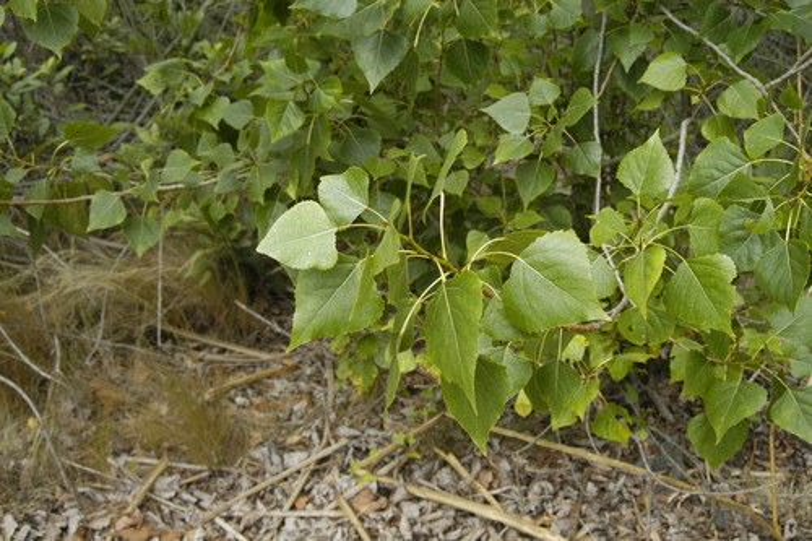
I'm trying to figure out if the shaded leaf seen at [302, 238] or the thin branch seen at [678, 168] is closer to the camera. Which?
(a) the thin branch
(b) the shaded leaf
(b) the shaded leaf
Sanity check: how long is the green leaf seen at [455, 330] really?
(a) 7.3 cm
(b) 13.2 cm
(a) 7.3 cm
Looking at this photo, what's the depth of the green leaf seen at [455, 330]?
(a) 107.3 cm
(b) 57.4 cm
(b) 57.4 cm
